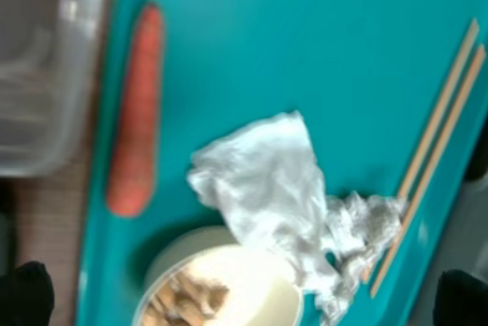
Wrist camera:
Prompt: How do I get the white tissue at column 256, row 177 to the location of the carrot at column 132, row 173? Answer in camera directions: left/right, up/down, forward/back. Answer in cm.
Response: 7.4 cm left, then 0.4 cm up, then 1.8 cm back

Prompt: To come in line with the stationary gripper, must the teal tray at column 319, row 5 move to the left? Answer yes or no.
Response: yes

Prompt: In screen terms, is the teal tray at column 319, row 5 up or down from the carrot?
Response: up

